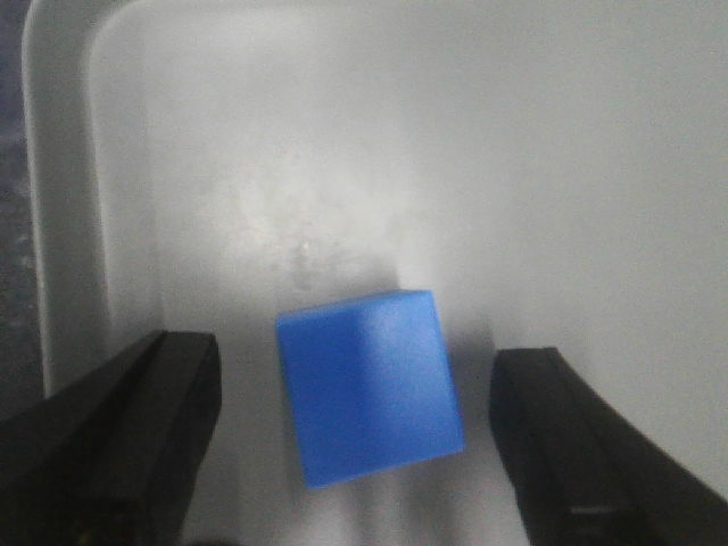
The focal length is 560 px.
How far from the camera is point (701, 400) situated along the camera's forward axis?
0.549 feet

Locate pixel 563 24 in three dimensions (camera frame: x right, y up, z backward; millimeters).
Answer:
(61, 63, -163)

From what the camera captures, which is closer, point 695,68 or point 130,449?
point 130,449

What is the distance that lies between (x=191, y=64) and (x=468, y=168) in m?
0.082

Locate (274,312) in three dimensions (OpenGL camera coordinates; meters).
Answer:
(-0.021, -0.019, -0.155)

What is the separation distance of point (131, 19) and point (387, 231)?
90 mm

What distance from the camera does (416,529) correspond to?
0.500ft

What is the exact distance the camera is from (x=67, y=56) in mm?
147

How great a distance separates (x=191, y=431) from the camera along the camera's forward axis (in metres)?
0.100

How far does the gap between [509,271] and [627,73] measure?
67 mm

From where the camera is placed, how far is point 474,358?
0.157 m

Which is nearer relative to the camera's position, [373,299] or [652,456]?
[652,456]

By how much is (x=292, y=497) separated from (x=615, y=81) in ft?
0.482

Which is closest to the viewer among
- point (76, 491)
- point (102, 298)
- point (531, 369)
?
point (76, 491)

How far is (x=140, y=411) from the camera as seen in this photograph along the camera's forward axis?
0.091m

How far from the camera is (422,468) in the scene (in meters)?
0.154

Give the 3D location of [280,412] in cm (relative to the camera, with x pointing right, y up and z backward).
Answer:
(-1.9, -4.6, -15.3)

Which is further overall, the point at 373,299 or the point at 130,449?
the point at 373,299

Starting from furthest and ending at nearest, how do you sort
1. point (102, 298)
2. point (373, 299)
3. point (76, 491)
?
point (102, 298) → point (373, 299) → point (76, 491)

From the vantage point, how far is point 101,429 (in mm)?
83

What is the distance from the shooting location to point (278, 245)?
157mm

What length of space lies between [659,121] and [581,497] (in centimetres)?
12.6

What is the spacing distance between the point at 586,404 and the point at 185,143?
11.8 centimetres
